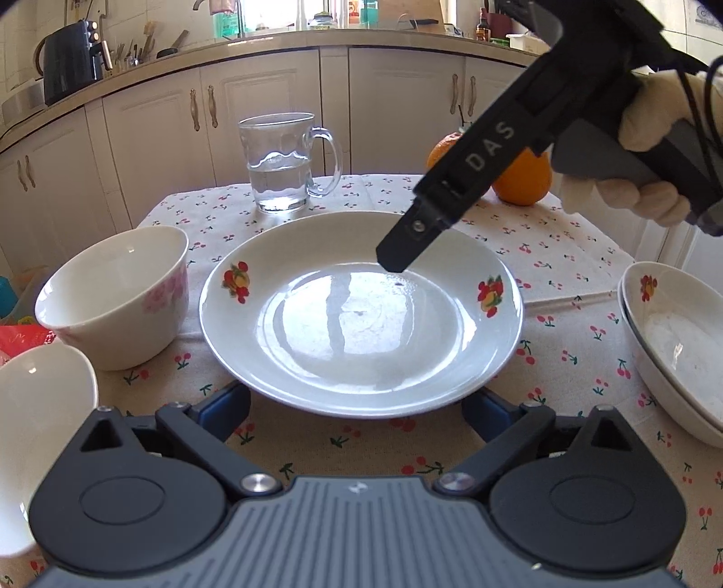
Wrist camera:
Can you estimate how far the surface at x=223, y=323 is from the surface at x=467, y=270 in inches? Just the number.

6.1

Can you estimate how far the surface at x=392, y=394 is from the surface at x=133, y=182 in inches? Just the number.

48.0

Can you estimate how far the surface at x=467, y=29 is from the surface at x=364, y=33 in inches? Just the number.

30.1

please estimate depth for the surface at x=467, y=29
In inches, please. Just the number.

43.4

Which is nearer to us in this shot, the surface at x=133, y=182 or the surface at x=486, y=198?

surface at x=486, y=198

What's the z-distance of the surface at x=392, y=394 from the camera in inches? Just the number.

6.0

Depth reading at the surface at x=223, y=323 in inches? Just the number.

6.6

